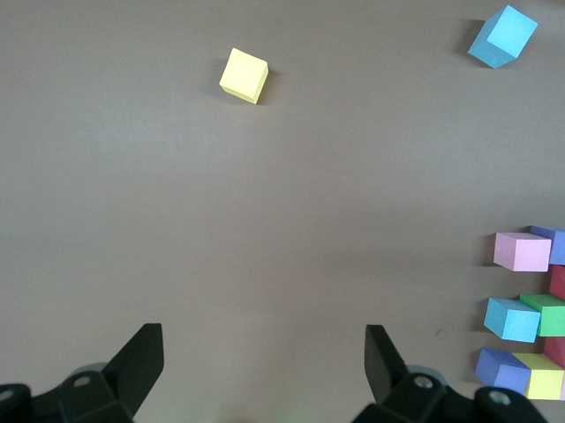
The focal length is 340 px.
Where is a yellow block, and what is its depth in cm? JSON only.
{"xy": [244, 77], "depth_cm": 56.1}
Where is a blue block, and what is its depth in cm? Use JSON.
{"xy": [510, 319], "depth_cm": 62.4}
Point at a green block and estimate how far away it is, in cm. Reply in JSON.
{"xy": [548, 304], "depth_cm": 63.5}
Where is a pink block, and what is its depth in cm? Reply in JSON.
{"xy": [518, 251], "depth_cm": 60.1}
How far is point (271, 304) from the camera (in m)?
0.679
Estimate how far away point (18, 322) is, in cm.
68.3
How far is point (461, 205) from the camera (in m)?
0.654
